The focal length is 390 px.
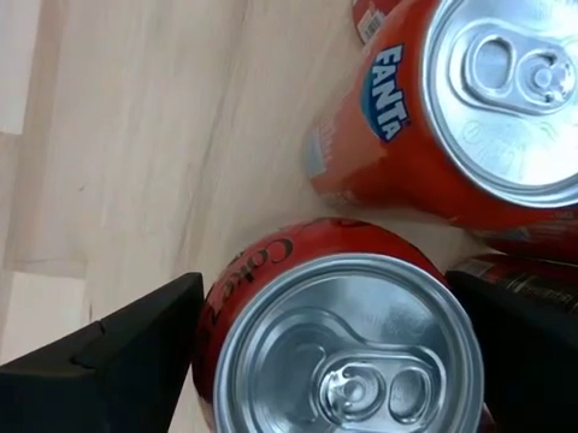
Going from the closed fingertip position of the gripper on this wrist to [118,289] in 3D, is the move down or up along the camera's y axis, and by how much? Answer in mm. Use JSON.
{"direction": "down", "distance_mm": 23}

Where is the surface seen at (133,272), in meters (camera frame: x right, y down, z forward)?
(-0.092, 0.033, 0.228)

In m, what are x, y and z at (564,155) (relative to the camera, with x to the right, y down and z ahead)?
(0.057, -0.013, 0.080)

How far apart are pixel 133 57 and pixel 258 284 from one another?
203mm

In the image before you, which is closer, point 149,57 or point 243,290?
point 243,290

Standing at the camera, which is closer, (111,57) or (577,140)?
(577,140)

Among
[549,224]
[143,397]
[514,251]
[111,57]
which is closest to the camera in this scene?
[143,397]

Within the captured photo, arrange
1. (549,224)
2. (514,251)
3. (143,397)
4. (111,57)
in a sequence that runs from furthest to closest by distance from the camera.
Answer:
(111,57)
(514,251)
(549,224)
(143,397)

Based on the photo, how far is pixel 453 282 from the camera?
102 mm

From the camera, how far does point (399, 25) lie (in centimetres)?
8.6

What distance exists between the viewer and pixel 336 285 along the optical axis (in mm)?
75

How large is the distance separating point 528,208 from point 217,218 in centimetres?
14.0

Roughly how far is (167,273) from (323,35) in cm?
15.7

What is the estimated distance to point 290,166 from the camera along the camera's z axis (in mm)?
195

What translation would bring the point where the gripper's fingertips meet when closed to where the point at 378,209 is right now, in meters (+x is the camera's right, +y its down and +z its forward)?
(0.019, -0.022, 0.024)

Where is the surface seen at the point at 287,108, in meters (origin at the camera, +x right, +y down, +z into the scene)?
(-0.001, -0.054, 0.194)

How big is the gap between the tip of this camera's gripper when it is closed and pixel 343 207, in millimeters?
75

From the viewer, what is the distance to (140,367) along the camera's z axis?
7.3 cm

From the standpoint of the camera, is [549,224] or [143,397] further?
[549,224]

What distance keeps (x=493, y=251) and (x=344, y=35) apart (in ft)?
0.443

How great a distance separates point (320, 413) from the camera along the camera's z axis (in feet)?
0.249

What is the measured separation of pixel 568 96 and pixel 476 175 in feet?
0.085

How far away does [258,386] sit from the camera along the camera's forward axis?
7.5 cm

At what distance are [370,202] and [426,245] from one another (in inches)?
3.79

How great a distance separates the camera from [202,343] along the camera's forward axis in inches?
3.18

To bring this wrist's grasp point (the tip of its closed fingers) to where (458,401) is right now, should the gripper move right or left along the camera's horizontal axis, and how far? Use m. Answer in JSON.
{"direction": "right", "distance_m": 0.023}

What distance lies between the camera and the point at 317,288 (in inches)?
2.94
